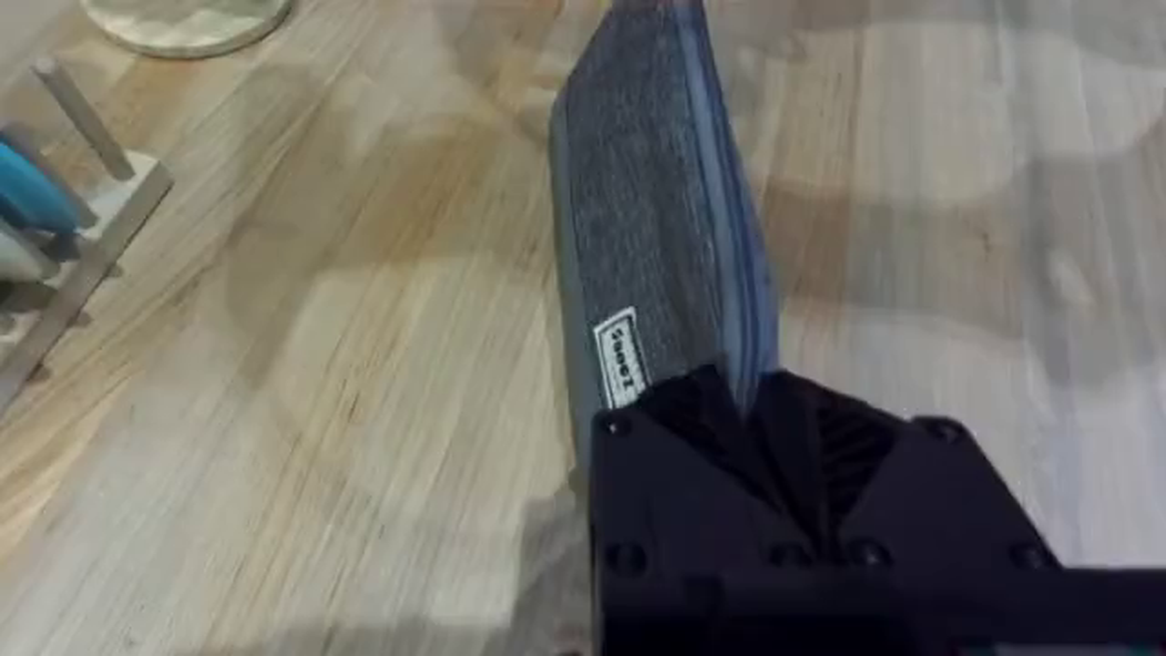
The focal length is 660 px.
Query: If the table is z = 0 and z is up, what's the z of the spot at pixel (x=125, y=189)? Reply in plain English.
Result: Its height is 1.6 cm.
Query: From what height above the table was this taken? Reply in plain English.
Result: It's 25.2 cm up.
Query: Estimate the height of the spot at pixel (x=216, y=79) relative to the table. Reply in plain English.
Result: Its height is 0.0 cm.
